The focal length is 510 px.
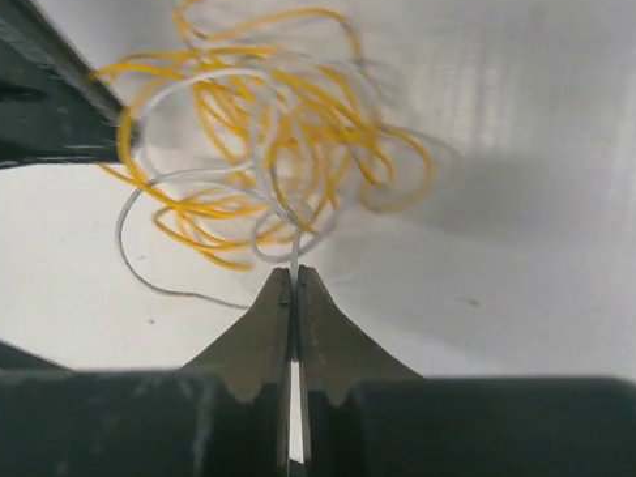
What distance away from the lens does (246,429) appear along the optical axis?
0.043m

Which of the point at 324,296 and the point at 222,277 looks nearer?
the point at 324,296

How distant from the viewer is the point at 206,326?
20.6cm

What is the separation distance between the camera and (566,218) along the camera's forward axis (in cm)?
14.3

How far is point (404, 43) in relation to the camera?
14.9 cm

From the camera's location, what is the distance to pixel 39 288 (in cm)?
24.5

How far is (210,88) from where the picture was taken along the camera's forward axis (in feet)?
0.584

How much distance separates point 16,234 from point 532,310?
0.758 ft

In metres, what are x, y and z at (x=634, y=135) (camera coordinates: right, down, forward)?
(0.081, -0.027, 0.132)

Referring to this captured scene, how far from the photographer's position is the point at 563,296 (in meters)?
0.148

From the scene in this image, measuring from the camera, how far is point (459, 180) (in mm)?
152

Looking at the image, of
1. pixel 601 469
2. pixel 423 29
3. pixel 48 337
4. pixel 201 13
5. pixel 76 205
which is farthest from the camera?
pixel 48 337

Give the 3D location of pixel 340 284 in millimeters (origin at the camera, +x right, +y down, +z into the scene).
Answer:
(7, 16, 177)

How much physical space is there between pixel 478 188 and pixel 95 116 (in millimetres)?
115

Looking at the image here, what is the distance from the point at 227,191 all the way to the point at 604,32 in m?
0.126

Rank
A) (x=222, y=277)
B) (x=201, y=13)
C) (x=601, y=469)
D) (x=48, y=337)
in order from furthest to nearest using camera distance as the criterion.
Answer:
1. (x=48, y=337)
2. (x=222, y=277)
3. (x=201, y=13)
4. (x=601, y=469)

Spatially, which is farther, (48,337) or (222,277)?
(48,337)

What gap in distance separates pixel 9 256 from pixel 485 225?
0.745ft

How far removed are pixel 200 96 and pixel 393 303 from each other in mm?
100

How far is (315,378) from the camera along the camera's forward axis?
0.073 m

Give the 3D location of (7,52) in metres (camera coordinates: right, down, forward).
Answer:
(-0.078, -0.047, 0.123)

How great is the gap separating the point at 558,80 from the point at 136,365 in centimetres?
19.9

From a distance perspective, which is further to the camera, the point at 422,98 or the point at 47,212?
the point at 47,212
